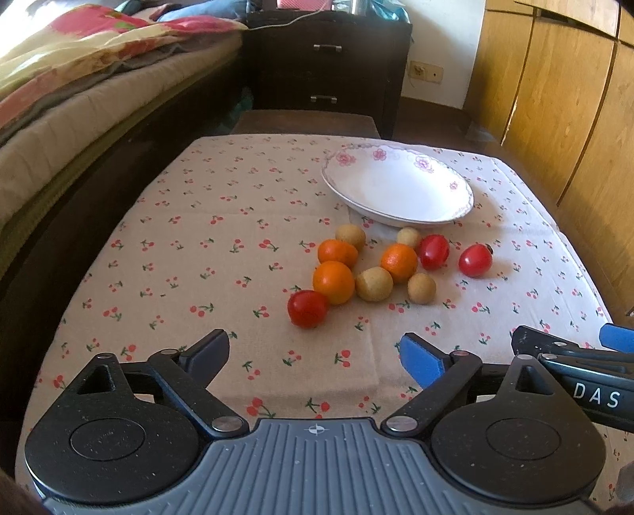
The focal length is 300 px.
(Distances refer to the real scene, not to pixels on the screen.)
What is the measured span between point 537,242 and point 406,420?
0.375 metres

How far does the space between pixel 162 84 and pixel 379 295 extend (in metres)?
0.475

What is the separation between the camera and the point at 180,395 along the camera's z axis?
0.069 meters

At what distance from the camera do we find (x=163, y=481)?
0.039m

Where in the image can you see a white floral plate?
(443, 214)

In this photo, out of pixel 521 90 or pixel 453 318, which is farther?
pixel 521 90

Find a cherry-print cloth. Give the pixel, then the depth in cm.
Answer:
(197, 246), 27.0 cm

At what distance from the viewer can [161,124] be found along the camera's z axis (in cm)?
40.2

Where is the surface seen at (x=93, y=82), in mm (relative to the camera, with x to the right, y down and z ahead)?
(-287, -243, 241)

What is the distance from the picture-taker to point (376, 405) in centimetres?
18.2

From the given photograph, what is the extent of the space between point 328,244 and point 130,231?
213mm

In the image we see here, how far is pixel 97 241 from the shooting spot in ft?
0.893

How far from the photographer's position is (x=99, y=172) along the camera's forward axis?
270 millimetres

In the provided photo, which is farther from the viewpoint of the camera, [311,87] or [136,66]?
[311,87]

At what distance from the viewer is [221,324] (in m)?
0.216

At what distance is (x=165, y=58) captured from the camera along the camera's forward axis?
0.390m

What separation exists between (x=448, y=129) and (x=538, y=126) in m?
0.610

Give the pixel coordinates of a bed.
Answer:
(79, 91)

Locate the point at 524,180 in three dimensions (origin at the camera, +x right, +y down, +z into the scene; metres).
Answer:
(0.752, -0.329, 0.846)

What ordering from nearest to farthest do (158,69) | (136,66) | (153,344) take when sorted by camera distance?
(153,344) < (136,66) < (158,69)
